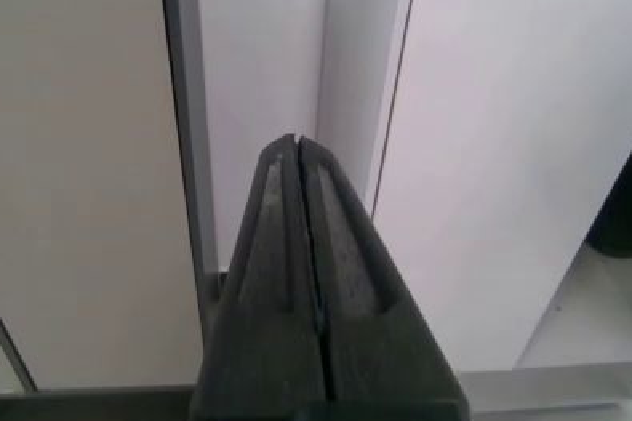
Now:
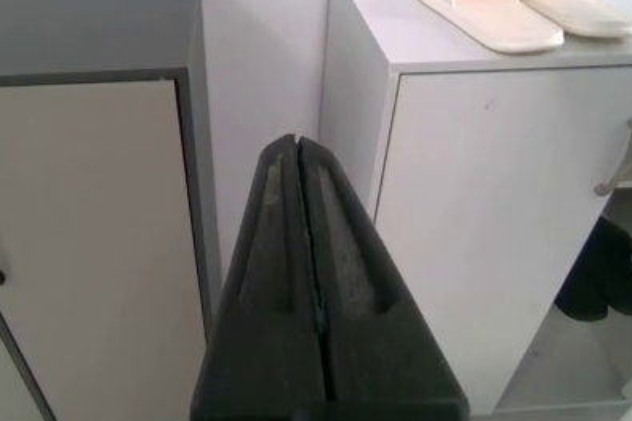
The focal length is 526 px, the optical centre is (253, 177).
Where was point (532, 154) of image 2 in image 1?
[578, 29]
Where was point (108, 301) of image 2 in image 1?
[82, 221]
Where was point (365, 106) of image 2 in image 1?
out of view
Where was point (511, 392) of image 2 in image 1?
[534, 348]
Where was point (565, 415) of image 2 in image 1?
[591, 376]
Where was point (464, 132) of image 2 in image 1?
out of view
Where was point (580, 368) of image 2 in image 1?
[608, 323]
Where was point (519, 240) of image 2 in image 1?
[557, 148]
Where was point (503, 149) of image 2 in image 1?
[545, 21]
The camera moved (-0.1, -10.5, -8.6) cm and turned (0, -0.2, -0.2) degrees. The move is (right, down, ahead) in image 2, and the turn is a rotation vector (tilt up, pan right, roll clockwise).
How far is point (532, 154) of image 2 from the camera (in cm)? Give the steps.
In image 1: (578, 29)
Lens distortion: small
Without the rotation = (578, 29) rotated by (0, 0.2, 0.2) degrees = (581, 30)
Disparity in y = 30 - 154 = -124 px
Pixels from centre = 30 - 177 = -147 px
Depth = (focal length × move down - pixels from centre × move ahead) / disparity = (526 × (-10.5) - (-147) × (-8.6)) / (-124) = (-5523 - 1264.2) / (-124) = -6787.2 / (-124) = 54.7 cm
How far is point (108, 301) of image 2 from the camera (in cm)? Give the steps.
In image 1: (82, 221)
Lens distortion: small
Without the rotation = (82, 221) rotated by (0, 0.2, 0.2) degrees = (84, 220)
Disparity in y = 220 - 301 = -81 px
Pixels from centre = 220 - 177 = 43 px
Depth = (focal length × move down - pixels from centre × move ahead) / disparity = (526 × (-10.5) - 43 × (-8.6)) / (-81) = (-5523 - (-369.8)) / (-81) = -5153.2 / (-81) = 63.6 cm
